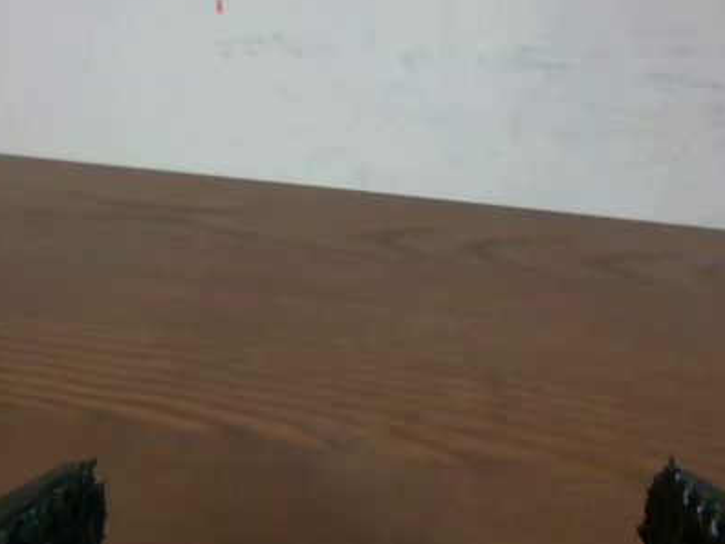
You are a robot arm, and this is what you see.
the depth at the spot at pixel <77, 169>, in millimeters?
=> Roughly 635 millimeters
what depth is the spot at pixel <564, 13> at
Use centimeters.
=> Roughly 51.8 centimeters
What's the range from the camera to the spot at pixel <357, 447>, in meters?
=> Roughly 0.322 meters
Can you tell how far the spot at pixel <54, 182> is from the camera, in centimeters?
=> Roughly 60.3 centimeters
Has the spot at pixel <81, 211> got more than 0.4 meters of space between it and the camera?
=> Yes
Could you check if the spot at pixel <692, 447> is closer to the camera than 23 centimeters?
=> No
